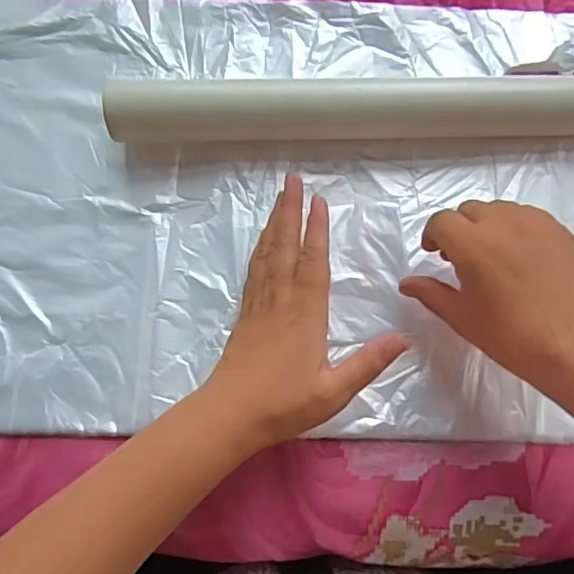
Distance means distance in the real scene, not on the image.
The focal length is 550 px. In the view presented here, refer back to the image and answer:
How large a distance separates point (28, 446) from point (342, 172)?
0.266 meters

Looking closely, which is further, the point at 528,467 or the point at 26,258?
the point at 26,258

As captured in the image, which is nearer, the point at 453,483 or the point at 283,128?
the point at 453,483

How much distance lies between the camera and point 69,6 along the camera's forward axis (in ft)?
1.324

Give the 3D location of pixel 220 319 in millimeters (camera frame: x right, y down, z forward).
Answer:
(-41, 20, 363)

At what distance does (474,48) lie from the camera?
38.3 centimetres

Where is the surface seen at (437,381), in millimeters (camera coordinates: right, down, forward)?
(97, 60, 347)

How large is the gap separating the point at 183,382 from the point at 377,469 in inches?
5.25

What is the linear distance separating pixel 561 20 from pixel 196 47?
10.40 inches

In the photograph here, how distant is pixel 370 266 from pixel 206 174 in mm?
128

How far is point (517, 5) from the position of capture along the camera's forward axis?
393 millimetres

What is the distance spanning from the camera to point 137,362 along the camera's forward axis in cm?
36.2

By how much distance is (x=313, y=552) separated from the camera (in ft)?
1.113

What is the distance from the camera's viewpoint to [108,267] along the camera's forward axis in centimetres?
37.4

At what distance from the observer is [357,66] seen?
0.388 metres

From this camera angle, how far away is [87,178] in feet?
1.263

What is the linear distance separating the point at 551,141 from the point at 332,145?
15.4 cm

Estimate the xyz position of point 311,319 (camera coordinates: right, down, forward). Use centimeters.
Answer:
(1.5, 1.8, 31.1)

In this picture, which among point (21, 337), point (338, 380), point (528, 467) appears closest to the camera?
point (338, 380)

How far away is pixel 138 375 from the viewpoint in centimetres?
36.1

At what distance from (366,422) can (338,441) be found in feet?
0.069

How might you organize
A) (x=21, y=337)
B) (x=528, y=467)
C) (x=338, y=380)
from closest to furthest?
(x=338, y=380) → (x=528, y=467) → (x=21, y=337)

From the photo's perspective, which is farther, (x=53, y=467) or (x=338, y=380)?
(x=53, y=467)
